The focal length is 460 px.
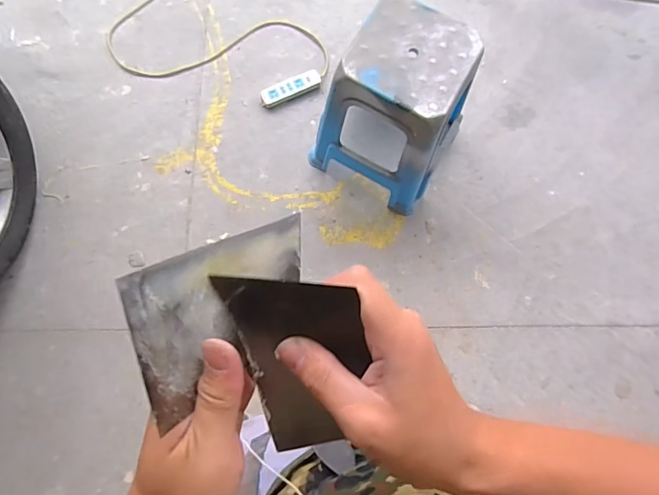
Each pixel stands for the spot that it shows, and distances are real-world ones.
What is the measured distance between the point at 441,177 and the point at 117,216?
1019 millimetres

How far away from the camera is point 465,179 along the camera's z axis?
4.773ft

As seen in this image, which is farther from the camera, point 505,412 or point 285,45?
point 285,45

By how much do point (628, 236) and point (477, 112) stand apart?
628 mm

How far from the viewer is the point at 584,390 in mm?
1315

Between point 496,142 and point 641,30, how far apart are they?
2.197 feet

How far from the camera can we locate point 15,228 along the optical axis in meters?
1.332

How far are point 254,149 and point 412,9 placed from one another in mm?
634

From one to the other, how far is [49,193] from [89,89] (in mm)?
359

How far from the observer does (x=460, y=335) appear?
132.4 centimetres

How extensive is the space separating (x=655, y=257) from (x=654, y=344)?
27.2cm

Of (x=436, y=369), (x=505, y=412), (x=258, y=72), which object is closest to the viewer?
(x=436, y=369)

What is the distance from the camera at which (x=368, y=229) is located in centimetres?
138.0

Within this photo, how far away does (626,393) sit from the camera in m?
1.314

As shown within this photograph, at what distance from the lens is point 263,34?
1.563 metres

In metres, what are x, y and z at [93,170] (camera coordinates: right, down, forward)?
(-0.721, -0.235, 1.439)

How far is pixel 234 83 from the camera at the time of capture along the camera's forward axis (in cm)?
152.7

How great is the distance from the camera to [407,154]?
3.894 ft

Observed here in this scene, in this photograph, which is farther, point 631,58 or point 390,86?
point 631,58

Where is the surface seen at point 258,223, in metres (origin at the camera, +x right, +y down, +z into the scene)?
(-0.209, -0.071, 1.388)

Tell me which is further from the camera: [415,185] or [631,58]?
[631,58]

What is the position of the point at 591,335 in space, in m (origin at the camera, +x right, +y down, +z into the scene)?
(0.787, 0.265, 1.377)

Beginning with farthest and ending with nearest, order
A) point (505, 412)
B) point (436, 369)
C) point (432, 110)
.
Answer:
point (505, 412) → point (432, 110) → point (436, 369)
